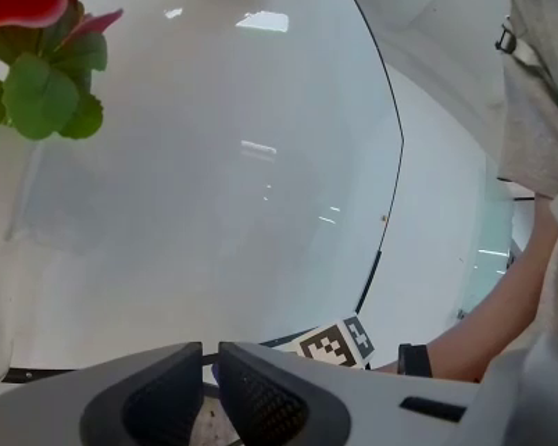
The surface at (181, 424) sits 6.5 cm from the camera.
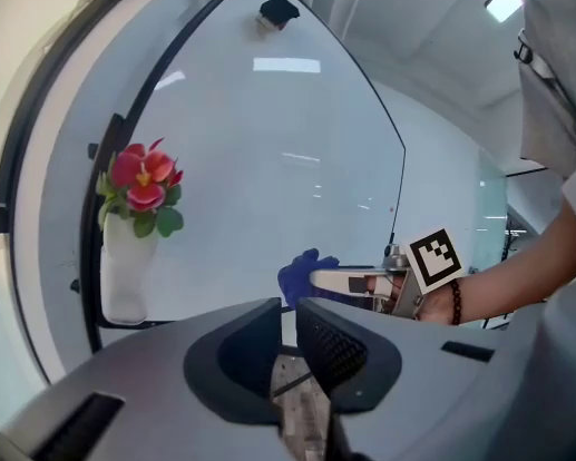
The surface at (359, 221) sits 62.9 cm from the camera.
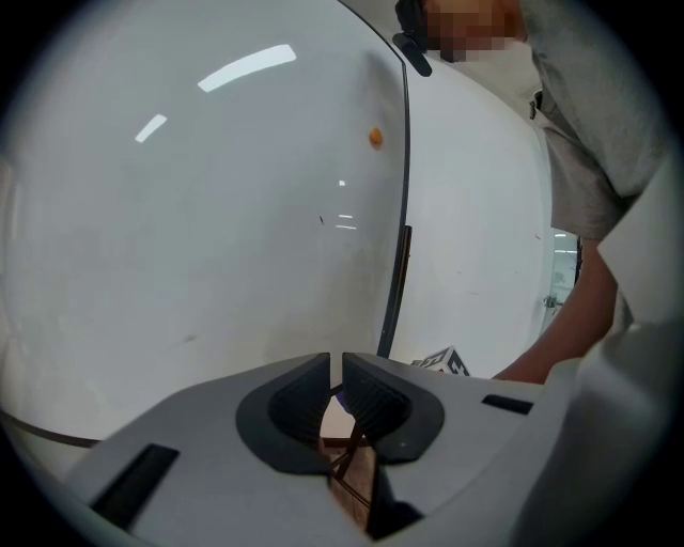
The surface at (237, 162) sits 11.2 cm from the camera.
